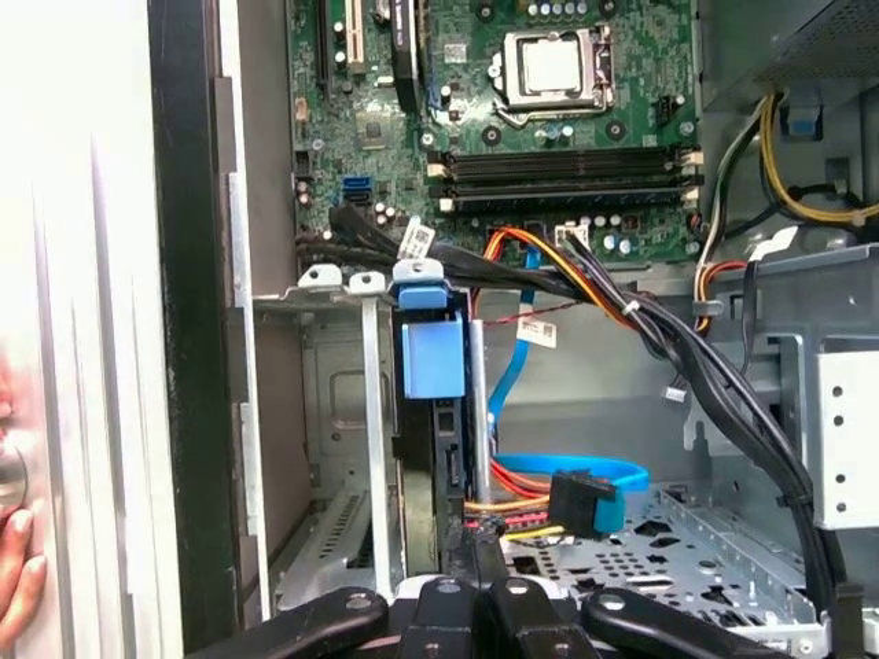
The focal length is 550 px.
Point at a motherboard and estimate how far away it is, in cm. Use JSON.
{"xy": [469, 117], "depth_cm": 32.7}
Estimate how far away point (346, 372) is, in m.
0.344
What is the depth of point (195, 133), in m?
0.171
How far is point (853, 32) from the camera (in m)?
0.249
